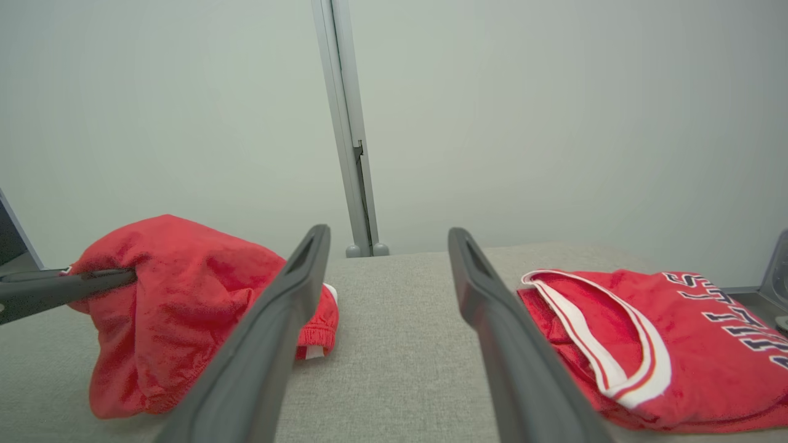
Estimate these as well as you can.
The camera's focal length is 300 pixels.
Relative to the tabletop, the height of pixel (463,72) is 24 centimetres.
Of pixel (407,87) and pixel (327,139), pixel (407,87) is higher.
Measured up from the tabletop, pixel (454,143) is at 11 centimetres.
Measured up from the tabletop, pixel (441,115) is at 17 centimetres.
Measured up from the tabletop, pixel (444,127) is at 14 centimetres.
